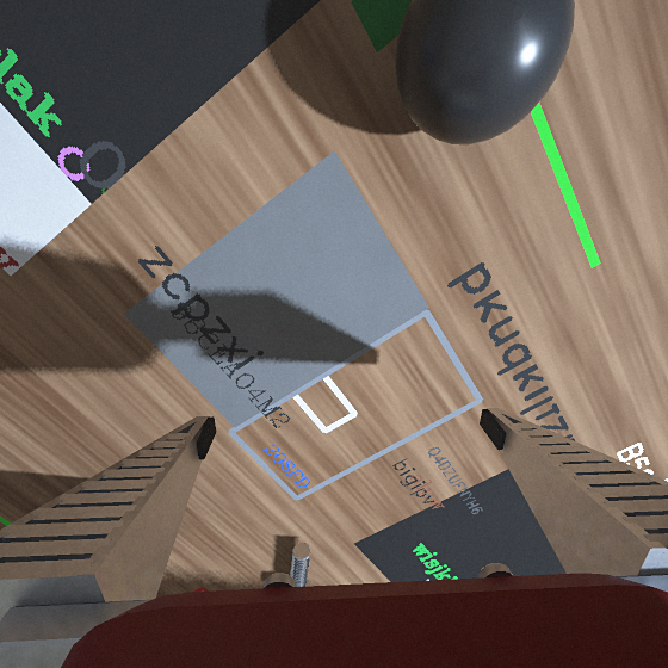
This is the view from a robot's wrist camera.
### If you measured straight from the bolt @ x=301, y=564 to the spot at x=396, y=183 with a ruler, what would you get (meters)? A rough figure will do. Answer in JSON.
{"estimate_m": 0.19}

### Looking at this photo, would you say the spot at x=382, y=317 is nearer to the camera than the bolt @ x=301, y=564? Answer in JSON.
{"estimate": true}

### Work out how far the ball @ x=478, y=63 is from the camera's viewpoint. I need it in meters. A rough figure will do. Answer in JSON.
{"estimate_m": 0.08}

